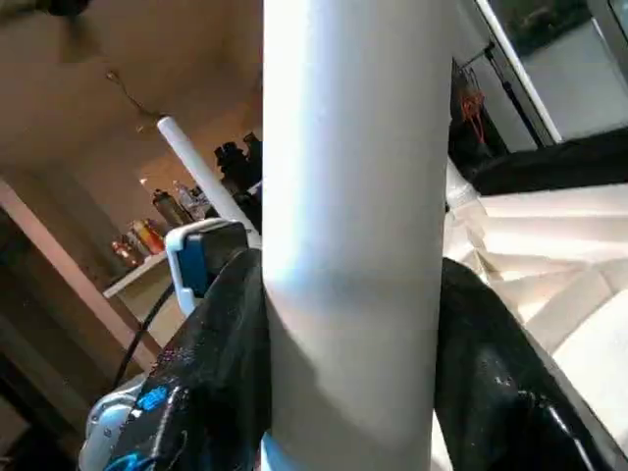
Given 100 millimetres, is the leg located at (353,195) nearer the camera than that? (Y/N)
Y
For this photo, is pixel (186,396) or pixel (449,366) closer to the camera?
pixel (186,396)
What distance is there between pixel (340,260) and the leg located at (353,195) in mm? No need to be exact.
13 millimetres
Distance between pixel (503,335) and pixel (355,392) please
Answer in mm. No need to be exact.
30 millimetres
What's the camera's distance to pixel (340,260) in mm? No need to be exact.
74 millimetres
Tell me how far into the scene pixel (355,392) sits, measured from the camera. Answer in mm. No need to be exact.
77 millimetres
